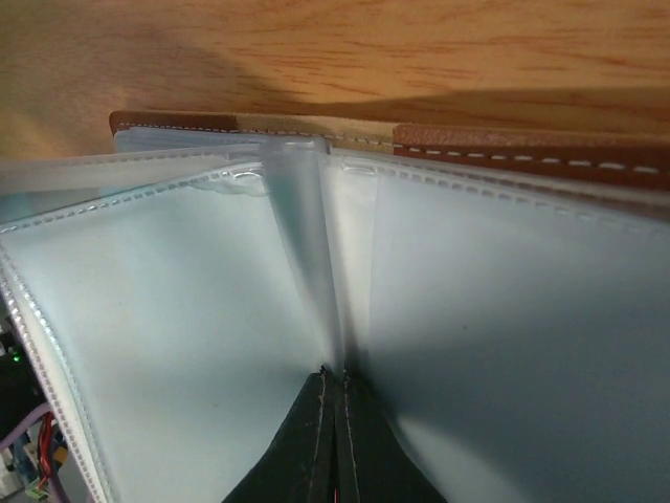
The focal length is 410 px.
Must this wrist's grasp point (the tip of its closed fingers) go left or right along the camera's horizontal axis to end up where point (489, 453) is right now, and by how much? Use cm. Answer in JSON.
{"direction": "right", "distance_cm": 2.9}

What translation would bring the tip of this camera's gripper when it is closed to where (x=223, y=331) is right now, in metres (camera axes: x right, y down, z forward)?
(-0.029, -0.012, 0.012)

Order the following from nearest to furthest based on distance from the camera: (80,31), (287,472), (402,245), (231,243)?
1. (287,472)
2. (402,245)
3. (231,243)
4. (80,31)

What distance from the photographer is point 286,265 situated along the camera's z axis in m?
0.09

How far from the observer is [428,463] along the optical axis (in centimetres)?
8.9

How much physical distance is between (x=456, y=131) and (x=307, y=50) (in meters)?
0.03

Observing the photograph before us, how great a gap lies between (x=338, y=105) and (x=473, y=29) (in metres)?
0.03

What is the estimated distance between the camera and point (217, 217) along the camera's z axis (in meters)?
0.10

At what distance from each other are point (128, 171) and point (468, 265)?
80 millimetres

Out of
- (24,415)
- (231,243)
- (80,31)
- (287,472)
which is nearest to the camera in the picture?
(287,472)

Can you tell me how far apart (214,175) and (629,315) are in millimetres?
80

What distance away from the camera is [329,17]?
0.230 feet

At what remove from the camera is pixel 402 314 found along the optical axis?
0.08 meters

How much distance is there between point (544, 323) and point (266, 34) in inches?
2.86

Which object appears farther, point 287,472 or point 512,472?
point 512,472

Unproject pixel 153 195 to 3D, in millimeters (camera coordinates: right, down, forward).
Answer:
(-42, -12, 96)

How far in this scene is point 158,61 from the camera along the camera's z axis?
0.11 metres

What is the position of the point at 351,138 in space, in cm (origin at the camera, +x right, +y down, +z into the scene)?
(0.4, -2.0, 7.5)

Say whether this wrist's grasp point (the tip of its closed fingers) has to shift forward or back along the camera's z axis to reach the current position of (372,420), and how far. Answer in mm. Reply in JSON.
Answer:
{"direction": "back", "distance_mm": 28}

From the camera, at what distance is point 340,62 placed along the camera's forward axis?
71 millimetres

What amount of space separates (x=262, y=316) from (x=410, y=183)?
52 millimetres

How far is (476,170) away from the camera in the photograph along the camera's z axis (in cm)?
6.2

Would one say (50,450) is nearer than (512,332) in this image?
No

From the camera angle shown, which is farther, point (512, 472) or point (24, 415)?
point (24, 415)

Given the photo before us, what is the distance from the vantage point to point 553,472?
7.0 cm

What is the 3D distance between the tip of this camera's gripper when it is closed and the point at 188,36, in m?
0.09

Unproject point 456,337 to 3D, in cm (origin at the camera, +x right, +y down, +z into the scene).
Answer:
(2.2, 1.6, 7.4)
